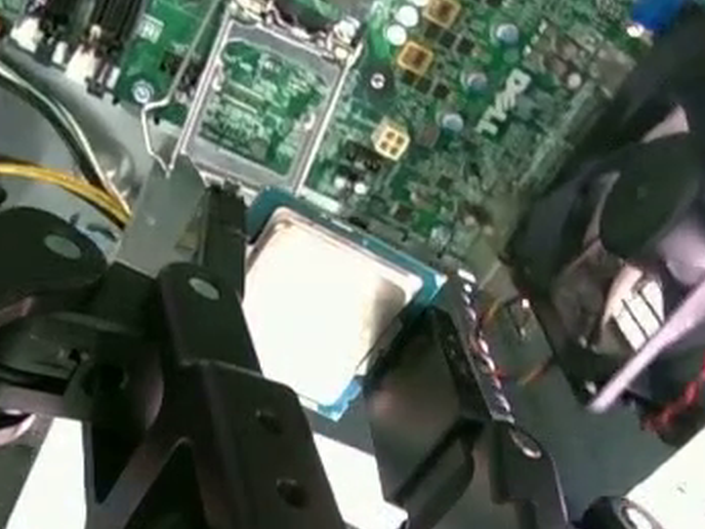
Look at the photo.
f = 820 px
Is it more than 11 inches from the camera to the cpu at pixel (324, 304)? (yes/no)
No
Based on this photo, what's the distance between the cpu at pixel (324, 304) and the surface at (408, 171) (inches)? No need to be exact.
The distance is about 7 inches.
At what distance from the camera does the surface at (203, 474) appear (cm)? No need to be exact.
Its depth is about 8 centimeters.
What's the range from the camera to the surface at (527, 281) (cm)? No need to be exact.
The camera is 27 centimeters from the surface at (527, 281).
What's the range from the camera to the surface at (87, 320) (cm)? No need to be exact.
Roughly 11 centimeters from the viewpoint.
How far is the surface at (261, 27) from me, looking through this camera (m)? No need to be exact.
Its depth is about 0.29 meters.
